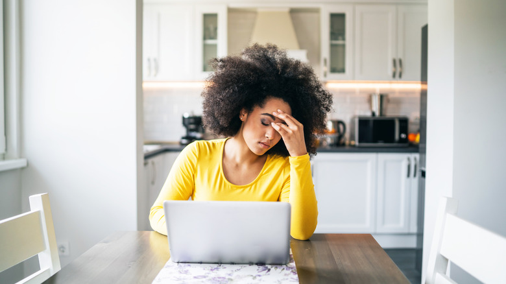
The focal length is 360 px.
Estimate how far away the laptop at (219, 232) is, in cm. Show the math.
Edges: (167, 232), (290, 232)
Actual size ≈ 28.7 cm
Size in the image = 290 - 167 = 123 px
Distance from the camera = focal length * actual size / size in the image = 360 * 28.7 / 123 = 84.0 cm
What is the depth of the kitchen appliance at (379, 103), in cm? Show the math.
Edges: (379, 93), (379, 116)
Actual size ≈ 23.4 cm
Size in the image = 116 - 93 = 23 px
Distance from the camera = focal length * actual size / size in the image = 360 * 23.4 / 23 = 366.3 cm
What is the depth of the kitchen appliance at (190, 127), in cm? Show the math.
Edges: (186, 113), (186, 145)
Actual size ≈ 31.8 cm
Size in the image = 145 - 113 = 32 px
Distance from the camera = focal length * actual size / size in the image = 360 * 31.8 / 32 = 357.8 cm
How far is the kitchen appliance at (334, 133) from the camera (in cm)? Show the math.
Edges: (333, 119), (333, 146)
Actual size ≈ 26.5 cm
Size in the image = 146 - 119 = 27 px
Distance from the camera = focal length * actual size / size in the image = 360 * 26.5 / 27 = 353.3 cm
